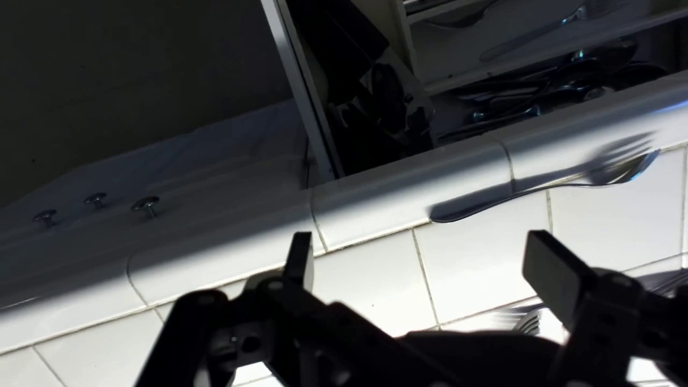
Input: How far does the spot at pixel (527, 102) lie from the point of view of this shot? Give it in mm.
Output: around 441 millimeters
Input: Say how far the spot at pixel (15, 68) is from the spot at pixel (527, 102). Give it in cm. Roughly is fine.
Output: around 137 centimeters
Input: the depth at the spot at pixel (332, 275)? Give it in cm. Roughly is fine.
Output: around 33 centimeters
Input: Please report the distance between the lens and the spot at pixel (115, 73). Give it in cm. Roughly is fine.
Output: around 115 centimeters
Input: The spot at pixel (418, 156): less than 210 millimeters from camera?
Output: no
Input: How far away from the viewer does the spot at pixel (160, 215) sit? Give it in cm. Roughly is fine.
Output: around 44 centimeters
